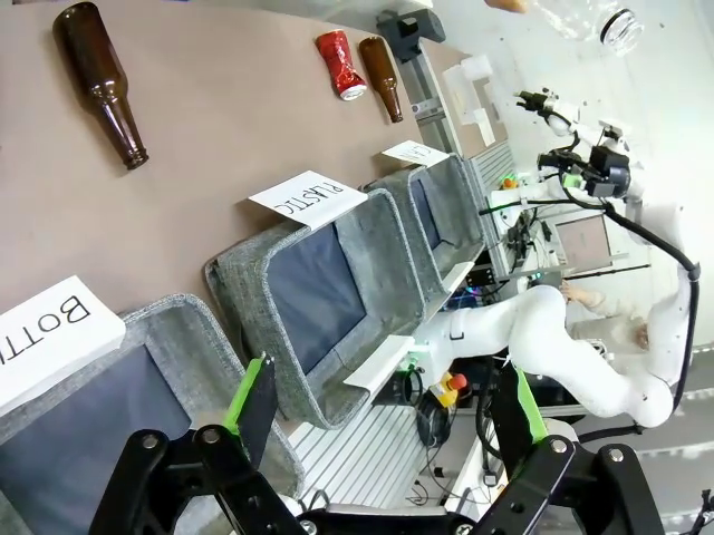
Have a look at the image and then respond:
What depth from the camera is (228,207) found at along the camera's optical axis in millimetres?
467

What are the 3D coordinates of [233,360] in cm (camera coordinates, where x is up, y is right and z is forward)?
(-7.5, -10.6, 33.1)

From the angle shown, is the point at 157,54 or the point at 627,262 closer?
the point at 157,54

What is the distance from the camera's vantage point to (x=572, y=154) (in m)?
0.664

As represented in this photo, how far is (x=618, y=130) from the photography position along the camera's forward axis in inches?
24.08

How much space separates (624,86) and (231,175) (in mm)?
3274

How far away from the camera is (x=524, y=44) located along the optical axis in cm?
269.7

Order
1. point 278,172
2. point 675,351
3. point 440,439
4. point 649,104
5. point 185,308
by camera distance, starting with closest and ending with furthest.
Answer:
point 185,308 → point 278,172 → point 675,351 → point 440,439 → point 649,104

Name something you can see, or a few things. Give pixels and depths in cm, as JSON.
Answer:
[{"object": "red can", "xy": [339, 65], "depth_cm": 65.9}]

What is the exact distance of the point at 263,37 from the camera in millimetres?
551

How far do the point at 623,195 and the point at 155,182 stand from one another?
77.6 cm

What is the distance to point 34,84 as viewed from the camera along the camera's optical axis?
0.897ft

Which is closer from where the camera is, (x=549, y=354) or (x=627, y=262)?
(x=549, y=354)

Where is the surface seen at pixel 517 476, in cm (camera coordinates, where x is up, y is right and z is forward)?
(-4.8, 3.8, 8.2)

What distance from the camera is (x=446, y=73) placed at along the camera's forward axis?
172.6 centimetres

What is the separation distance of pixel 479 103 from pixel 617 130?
1577 mm

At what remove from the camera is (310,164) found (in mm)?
603

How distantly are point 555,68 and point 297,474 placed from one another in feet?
11.059
